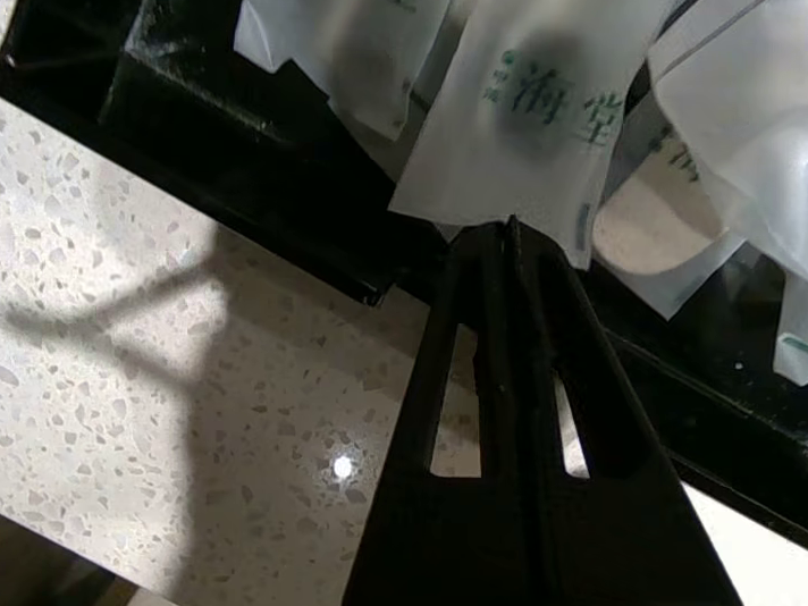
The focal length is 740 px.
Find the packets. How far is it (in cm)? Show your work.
Position in the image: (544, 86)
Endpoints: (473, 4), (637, 68)
Apparent size = √((637 − 473)² + (68 − 4)²) = 176 px
True size ≈ 3.1 cm
Distance = focal length × true size ÷ apparent size = 740 × 3.1 ÷ 176 = 13.0 cm
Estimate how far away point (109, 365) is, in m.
0.199
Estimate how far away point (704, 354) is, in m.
0.176
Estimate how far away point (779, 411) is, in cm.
17.9
